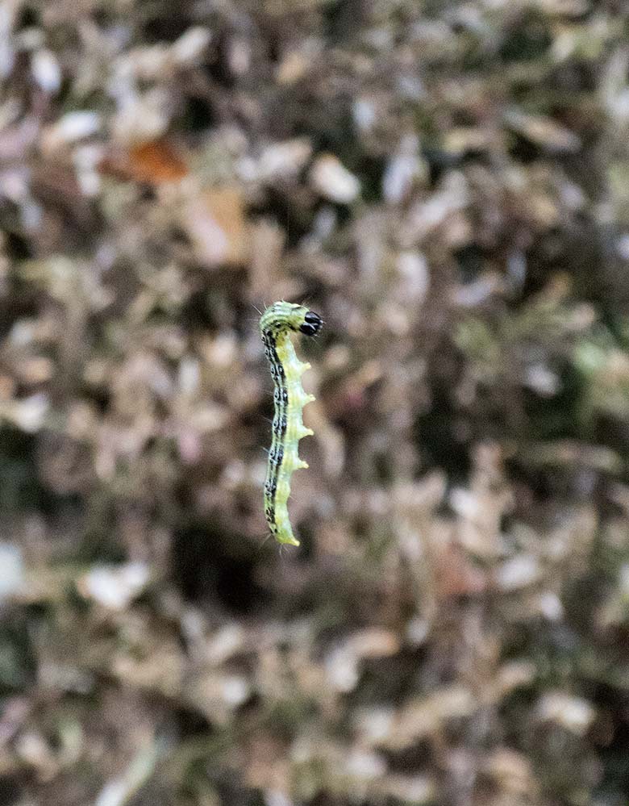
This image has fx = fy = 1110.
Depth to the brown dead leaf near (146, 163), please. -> ~19.3 centimeters
